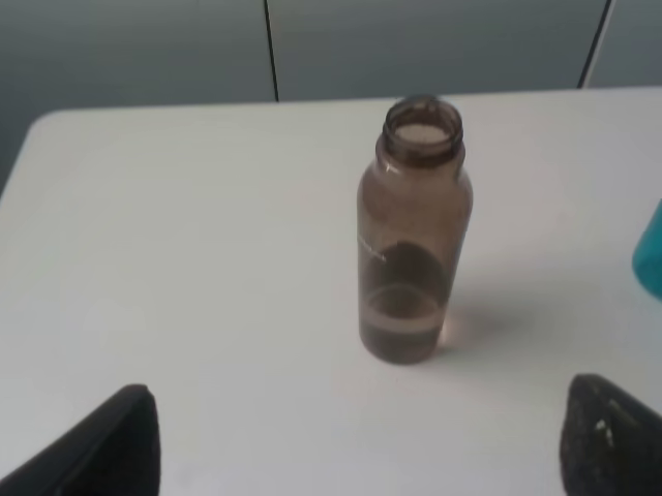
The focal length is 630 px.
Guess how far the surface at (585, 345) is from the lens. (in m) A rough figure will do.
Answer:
Around 0.47 m
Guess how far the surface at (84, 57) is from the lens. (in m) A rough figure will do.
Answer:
Around 0.77 m
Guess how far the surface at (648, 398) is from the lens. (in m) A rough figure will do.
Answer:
Around 0.44 m
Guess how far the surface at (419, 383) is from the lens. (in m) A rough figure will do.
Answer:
Around 0.45 m
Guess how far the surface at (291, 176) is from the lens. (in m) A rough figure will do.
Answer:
Around 0.58 m
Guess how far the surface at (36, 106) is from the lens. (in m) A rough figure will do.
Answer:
Around 0.82 m
